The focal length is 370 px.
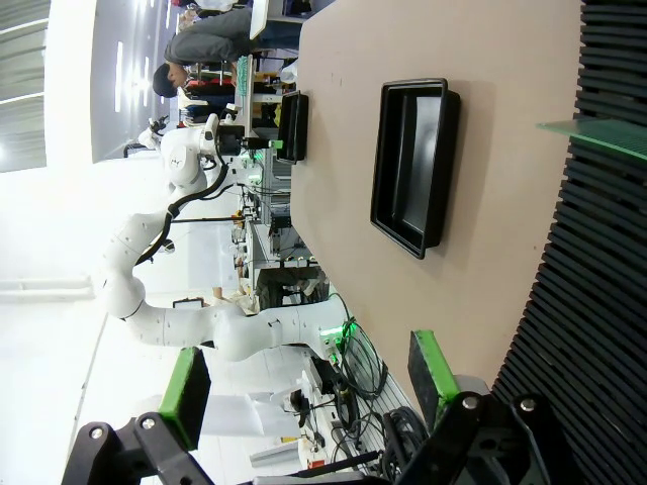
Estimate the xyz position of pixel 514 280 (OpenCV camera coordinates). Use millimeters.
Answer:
(165, 26, 290)

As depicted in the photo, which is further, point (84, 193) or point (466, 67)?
point (84, 193)

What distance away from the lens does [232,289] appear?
9.349 feet

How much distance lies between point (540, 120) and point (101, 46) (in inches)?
185.68

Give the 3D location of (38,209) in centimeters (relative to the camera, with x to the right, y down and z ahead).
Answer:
(-336.4, -47.6, 335.6)

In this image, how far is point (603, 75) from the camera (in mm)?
164

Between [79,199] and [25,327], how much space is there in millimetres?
1609

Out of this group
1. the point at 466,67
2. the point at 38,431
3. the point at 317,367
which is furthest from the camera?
the point at 38,431

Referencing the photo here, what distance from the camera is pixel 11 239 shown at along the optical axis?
3.284 m

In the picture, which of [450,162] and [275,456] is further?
[275,456]

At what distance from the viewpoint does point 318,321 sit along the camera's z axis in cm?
105.5

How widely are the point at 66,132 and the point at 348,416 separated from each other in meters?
4.125

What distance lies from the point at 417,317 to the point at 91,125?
4287 millimetres

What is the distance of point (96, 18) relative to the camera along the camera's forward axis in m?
2.926

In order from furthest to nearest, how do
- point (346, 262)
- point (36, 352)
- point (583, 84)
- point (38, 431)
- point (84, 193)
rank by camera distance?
1. point (84, 193)
2. point (36, 352)
3. point (38, 431)
4. point (346, 262)
5. point (583, 84)

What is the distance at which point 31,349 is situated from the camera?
9.167 feet

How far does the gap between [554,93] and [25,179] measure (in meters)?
4.771

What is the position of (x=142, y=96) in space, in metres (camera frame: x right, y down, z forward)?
(-3.083, -2.589, 5.261)

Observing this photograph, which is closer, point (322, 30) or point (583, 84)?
point (583, 84)

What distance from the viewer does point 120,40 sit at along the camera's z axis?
150.17 inches

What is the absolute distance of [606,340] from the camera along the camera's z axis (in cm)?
18.1

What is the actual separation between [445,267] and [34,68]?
16.293 ft

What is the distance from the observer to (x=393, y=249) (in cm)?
50.4
